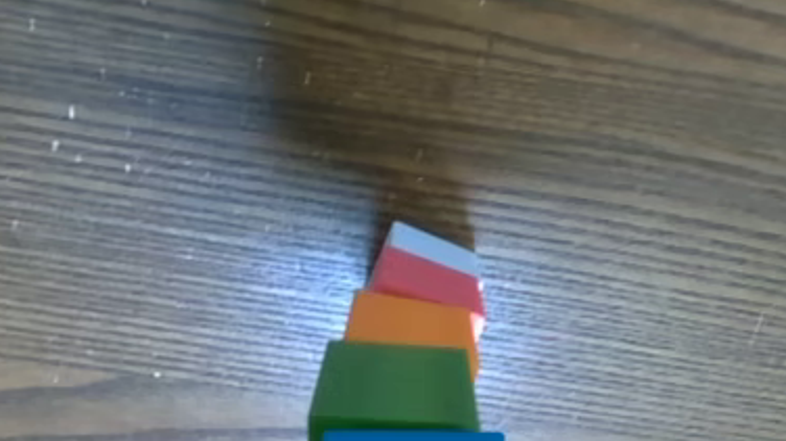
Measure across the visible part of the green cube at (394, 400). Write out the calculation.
Real span ≈ 2.7 cm
Edges: (310, 412), (473, 389)
Span in pixels = √((473 − 310)² + (412 − 389)²) = 165 px
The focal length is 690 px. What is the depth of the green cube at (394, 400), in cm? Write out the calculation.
Depth = focal length × real span ÷ span in pixels = 690 × 2.7 ÷ 165 = 11.3 cm
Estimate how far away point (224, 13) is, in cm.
17.7
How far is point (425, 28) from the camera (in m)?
0.178
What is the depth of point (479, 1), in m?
0.175
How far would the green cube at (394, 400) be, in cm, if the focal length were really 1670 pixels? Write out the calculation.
Depth = focal length × real span ÷ span in pixels = 1670 × 2.7 ÷ 165 = 27.3 cm
